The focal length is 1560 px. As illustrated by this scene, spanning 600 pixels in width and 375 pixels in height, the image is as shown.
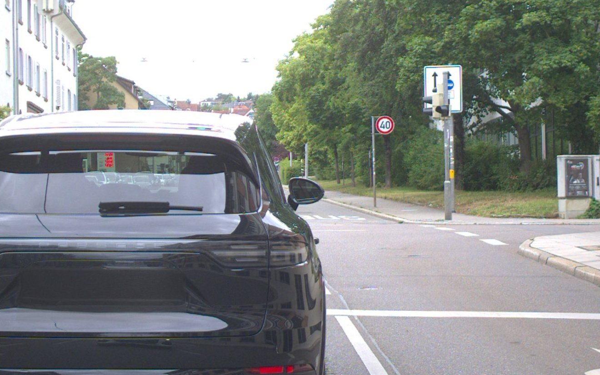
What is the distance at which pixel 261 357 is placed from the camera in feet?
21.4

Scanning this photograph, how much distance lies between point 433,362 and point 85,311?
196 inches

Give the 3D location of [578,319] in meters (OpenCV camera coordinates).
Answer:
(2.49, 1.17, 14.05)

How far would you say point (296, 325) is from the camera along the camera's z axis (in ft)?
21.7

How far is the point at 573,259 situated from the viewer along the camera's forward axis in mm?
19786

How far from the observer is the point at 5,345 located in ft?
21.0

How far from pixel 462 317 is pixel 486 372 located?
356 cm

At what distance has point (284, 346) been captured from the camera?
21.3 ft

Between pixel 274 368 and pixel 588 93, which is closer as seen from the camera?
pixel 274 368

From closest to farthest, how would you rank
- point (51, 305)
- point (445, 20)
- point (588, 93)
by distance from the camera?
point (51, 305)
point (588, 93)
point (445, 20)

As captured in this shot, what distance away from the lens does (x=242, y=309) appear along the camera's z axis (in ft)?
21.3

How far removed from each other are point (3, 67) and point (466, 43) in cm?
3205

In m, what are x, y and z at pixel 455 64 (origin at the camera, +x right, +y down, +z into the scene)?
(4.15, -3.26, 41.57)

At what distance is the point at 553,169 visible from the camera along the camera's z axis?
51.5 meters

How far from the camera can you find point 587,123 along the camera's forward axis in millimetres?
43745

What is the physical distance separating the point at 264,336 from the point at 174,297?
1.38ft

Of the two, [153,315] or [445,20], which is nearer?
[153,315]

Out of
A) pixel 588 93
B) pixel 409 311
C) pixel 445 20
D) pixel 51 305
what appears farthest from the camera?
pixel 445 20

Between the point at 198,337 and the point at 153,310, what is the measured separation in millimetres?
216

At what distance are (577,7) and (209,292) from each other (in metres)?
35.1

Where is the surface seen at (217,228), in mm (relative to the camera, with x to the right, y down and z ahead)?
(-342, 171, 6497)

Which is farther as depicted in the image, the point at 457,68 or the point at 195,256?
the point at 457,68

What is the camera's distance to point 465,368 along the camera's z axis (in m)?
10.7
